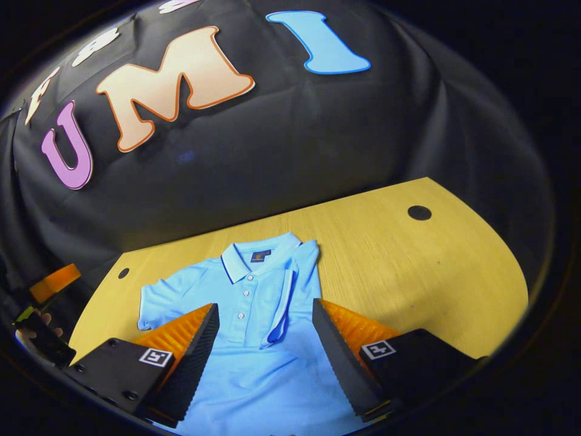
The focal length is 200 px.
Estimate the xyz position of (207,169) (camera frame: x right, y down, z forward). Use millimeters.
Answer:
(-179, -122, 384)

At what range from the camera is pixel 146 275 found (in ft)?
1.220

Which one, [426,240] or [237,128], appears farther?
[237,128]

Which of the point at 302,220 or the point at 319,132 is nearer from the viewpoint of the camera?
the point at 319,132

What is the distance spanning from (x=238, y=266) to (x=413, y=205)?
41.8 cm

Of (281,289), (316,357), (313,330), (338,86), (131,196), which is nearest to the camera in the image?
(316,357)

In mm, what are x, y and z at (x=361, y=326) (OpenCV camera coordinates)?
(47, 75, 97)

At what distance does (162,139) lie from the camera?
31.5cm

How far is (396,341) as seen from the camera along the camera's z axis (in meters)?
0.069

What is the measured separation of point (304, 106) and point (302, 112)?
0.017 m

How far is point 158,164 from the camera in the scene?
34.6 cm

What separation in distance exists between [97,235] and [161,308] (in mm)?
393

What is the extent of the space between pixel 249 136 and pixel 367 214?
1.026ft

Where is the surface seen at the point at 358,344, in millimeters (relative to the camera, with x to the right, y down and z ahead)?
(40, 75, 78)

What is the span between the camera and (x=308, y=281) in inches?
11.31

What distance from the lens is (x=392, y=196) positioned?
441mm

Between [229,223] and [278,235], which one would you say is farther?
[229,223]

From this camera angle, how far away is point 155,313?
266mm

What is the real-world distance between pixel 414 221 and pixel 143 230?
2.293 feet

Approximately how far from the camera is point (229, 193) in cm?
42.9

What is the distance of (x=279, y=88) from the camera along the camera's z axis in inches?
12.14

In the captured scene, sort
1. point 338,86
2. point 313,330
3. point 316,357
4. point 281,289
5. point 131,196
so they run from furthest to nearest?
point 131,196, point 338,86, point 281,289, point 313,330, point 316,357

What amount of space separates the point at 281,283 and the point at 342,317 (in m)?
0.184
